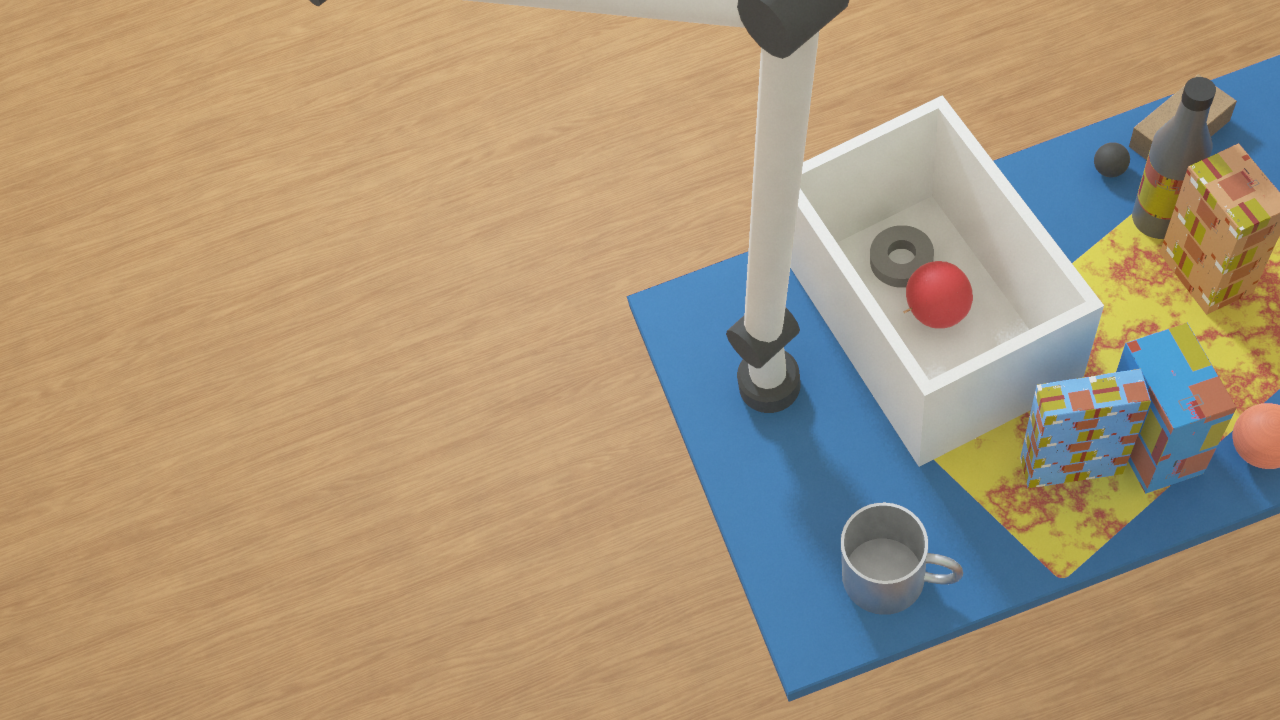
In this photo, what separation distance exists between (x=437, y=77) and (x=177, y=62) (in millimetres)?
581

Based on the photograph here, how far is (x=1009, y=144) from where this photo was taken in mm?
2743

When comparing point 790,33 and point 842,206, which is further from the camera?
point 842,206

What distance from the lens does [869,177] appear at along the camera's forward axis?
5.321 ft

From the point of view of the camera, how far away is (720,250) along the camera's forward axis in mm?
2719

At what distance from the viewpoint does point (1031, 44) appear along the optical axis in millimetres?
2843

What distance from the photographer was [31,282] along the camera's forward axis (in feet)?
9.51

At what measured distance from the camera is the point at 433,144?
9.596 ft

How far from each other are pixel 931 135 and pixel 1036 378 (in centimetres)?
29.6

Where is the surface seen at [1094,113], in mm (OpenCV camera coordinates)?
(849, -461, 2750)

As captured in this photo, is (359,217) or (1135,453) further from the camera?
(359,217)

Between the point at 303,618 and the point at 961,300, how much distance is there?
1.38m

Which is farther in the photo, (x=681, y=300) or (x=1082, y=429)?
(x=681, y=300)

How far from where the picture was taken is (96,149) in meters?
3.04

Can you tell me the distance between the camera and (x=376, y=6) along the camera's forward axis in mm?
3118

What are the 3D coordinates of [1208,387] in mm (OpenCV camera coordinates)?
(539, 26, 1395)

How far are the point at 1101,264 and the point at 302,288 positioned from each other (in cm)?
163.8
